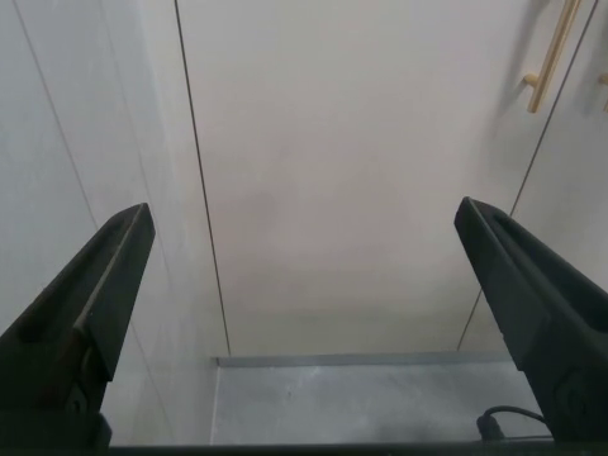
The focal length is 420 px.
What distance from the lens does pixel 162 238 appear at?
41.0 centimetres

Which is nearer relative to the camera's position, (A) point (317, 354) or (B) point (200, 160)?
(B) point (200, 160)

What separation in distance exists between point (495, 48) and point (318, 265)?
30.3cm

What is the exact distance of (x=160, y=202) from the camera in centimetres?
39.4

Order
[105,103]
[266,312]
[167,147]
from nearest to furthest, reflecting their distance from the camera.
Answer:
1. [105,103]
2. [167,147]
3. [266,312]

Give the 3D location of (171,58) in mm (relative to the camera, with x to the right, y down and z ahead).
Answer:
(-115, -146, 351)

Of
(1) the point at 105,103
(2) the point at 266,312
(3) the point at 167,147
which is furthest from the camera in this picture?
(2) the point at 266,312

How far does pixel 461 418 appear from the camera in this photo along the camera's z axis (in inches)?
27.74

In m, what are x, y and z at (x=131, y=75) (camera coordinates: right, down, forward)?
(-0.137, -0.121, 0.319)

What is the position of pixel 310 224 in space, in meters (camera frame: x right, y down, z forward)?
(0.007, -0.004, 0.493)

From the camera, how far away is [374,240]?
0.522 m

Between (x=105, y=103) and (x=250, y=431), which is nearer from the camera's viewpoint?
(x=105, y=103)

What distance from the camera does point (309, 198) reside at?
46.8cm

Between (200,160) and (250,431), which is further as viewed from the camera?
(250,431)

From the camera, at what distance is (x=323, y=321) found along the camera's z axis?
2.025 ft

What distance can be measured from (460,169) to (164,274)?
340 mm

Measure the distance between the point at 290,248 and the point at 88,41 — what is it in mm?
319

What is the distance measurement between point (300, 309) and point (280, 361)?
189mm

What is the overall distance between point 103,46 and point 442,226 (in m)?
0.414

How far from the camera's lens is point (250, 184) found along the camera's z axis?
444 millimetres

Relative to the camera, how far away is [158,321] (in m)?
0.404

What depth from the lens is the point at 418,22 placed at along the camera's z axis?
36.3 cm

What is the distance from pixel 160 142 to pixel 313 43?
166 mm
